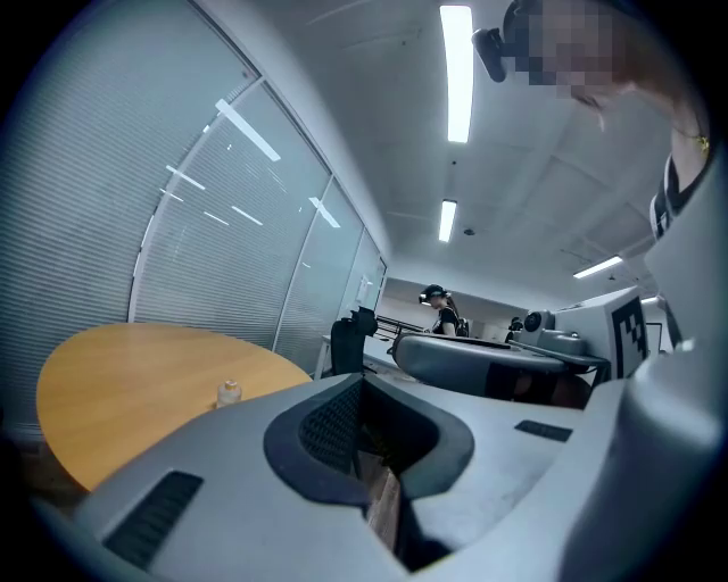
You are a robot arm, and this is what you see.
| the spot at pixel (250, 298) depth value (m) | 1.12 |
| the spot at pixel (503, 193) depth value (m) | 2.22 |
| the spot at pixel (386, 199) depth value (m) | 3.04 |
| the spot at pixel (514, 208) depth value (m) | 2.37 |
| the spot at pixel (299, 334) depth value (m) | 1.71 |
